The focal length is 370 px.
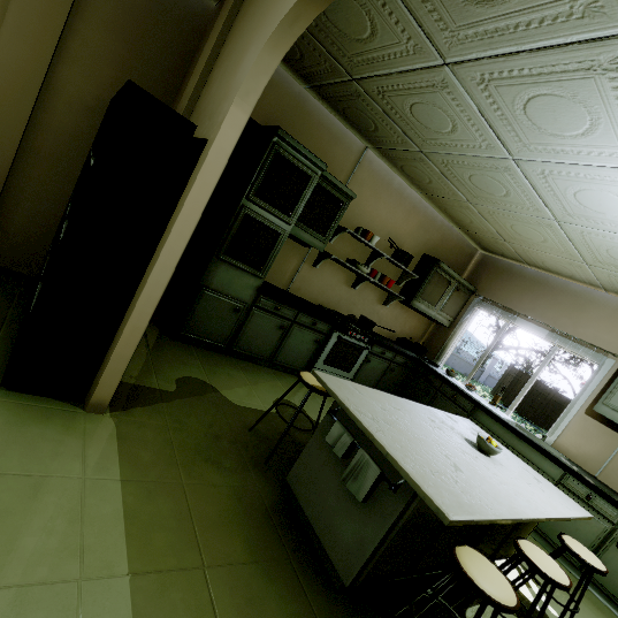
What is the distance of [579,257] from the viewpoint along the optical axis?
4.01 metres

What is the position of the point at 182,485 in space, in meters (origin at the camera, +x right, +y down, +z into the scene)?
(-0.69, 0.97, 1.96)

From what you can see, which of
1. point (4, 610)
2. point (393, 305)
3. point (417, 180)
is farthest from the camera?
point (393, 305)

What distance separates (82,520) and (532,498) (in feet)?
8.15

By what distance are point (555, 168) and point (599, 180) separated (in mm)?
283

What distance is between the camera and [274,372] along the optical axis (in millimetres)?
4347

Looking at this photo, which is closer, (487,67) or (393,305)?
(487,67)

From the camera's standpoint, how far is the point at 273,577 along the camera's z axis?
1.72m

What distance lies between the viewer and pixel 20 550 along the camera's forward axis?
127cm

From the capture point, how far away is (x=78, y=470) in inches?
67.3

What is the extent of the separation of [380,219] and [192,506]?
4.07m

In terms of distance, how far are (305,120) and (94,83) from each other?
1.93 m

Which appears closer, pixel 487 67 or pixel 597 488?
pixel 487 67

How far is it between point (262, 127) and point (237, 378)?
2460mm

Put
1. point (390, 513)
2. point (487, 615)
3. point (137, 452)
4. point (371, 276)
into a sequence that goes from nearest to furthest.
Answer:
point (390, 513)
point (137, 452)
point (487, 615)
point (371, 276)

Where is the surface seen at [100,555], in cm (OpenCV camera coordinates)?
(-82, 98, 140)

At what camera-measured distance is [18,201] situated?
10.1 feet

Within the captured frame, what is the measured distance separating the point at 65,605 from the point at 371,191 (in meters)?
4.56

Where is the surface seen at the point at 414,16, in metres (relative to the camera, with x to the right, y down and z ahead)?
(0.57, -1.59, 2.09)

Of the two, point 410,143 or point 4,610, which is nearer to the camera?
point 4,610

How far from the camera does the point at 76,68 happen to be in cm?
296

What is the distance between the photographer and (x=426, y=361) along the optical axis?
572 cm

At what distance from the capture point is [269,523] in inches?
80.4
